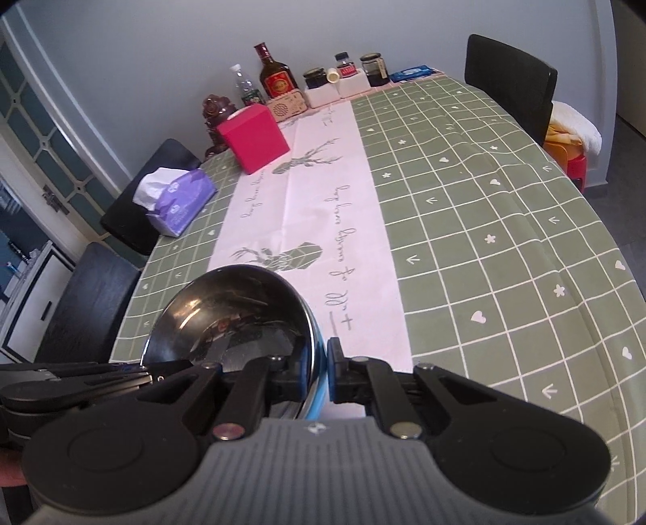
I need to know: is point [437, 73] over 29 cm from the camera? (yes/no) Answer: Yes.
Is the gap between the camera and point [361, 80] smaller than 100 cm? (yes/no) Answer: Yes.
What distance separates point [393, 127] from the camera? No need to be exact. Answer: 56 cm.
Which would the camera see as farther away: point [327, 294] or point [60, 301]? Answer: Point [60, 301].
Please give distance of point [60, 301] from point [437, 73]. No need to be exact. Answer: 112 cm.
Estimate the camera's range to point [282, 392]. No need to be exact. Answer: 9 cm.
In this picture, how far from the camera is point [561, 135]? No need to be exact. Answer: 56 cm.
